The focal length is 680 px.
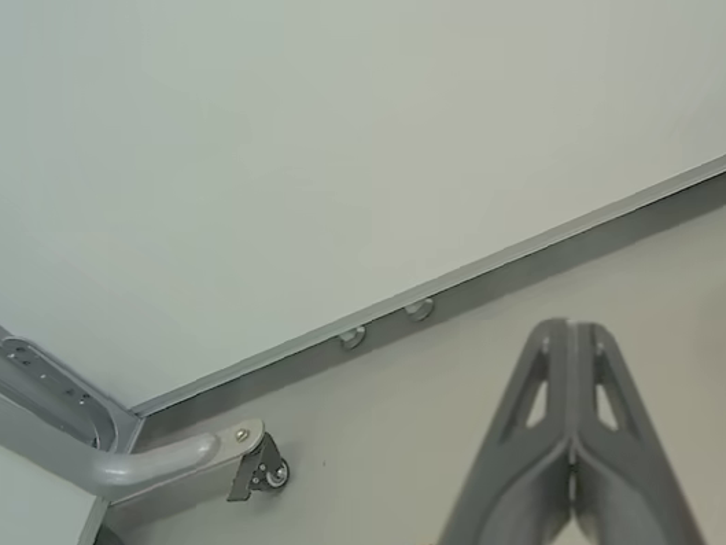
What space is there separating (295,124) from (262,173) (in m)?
0.067

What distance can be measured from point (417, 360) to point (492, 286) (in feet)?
0.427

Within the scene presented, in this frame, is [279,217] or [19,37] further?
[279,217]

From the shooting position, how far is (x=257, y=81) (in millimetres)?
652

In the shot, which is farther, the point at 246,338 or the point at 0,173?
the point at 246,338

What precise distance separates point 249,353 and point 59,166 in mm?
287

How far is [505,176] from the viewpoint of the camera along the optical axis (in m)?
0.685

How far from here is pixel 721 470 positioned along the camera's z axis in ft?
1.624

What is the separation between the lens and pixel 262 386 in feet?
3.197

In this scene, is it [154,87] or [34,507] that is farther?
[34,507]

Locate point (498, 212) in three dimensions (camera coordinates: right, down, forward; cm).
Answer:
(14.4, -6.5, 71.2)

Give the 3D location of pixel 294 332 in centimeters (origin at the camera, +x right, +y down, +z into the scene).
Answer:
(-7.7, 7.3, 84.9)

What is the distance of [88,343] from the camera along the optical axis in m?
0.883

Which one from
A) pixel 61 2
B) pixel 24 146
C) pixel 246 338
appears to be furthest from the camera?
pixel 246 338

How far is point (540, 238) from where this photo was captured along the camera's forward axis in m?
0.727

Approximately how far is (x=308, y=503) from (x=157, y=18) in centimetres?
49.6

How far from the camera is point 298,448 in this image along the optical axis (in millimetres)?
836

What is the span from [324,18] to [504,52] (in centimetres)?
15.8

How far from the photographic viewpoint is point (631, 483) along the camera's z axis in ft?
0.225

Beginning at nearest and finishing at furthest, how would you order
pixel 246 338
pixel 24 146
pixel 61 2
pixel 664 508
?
pixel 664 508 < pixel 61 2 < pixel 24 146 < pixel 246 338

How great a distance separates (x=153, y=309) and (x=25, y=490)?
217 mm

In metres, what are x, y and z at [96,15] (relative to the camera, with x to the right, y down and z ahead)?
(-0.215, -0.214, 0.633)

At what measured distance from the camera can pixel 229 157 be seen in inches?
27.78
